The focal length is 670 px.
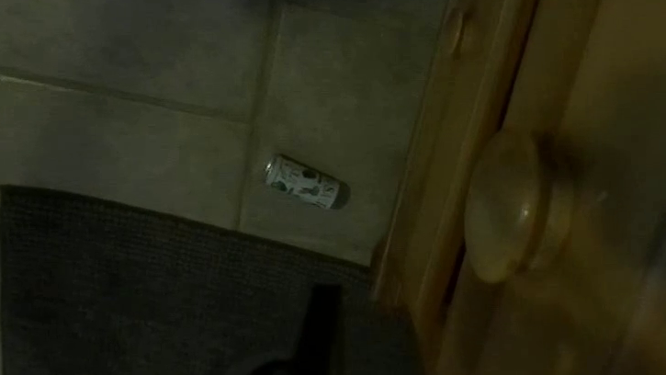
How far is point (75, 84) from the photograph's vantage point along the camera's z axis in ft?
2.844

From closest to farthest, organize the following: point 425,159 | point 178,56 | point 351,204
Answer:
point 425,159 < point 178,56 < point 351,204

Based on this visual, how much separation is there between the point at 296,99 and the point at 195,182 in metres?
0.175

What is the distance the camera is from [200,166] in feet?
2.996

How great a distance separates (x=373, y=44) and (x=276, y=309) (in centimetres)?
40.3

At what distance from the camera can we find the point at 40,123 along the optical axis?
882mm

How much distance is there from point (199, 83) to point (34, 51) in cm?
19.1

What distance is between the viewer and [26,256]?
94.1 centimetres

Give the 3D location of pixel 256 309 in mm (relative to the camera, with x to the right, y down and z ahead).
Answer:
(-109, 178, 987)

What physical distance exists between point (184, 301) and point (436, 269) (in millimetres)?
470

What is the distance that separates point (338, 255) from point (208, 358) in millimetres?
250

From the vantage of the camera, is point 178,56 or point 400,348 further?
point 400,348

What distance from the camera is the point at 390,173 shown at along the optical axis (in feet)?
3.060

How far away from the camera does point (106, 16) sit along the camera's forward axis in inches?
33.08

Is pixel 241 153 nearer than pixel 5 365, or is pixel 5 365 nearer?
pixel 241 153

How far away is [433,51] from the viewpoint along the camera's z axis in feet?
2.869

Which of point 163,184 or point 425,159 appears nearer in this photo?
point 425,159

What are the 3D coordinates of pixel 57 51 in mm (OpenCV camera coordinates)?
(-325, -161, 851)

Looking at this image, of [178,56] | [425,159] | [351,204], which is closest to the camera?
[425,159]

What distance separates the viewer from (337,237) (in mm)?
963

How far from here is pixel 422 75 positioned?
887 millimetres

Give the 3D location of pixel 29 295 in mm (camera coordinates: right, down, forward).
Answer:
(-410, 149, 961)

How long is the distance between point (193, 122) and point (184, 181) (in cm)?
8.2
